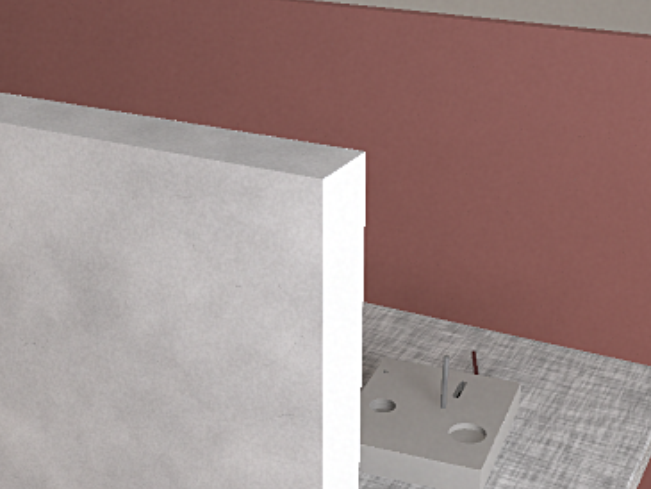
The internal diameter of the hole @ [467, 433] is 2.9 centimeters.
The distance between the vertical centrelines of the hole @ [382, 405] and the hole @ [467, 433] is 7.6 centimeters.
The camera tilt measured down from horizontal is 23 deg.
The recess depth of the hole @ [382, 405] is 0.9 centimeters.
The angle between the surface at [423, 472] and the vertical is 0 deg.
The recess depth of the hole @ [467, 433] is 0.5 centimeters.
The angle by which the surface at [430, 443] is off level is 0 deg.
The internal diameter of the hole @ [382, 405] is 2.2 centimeters.
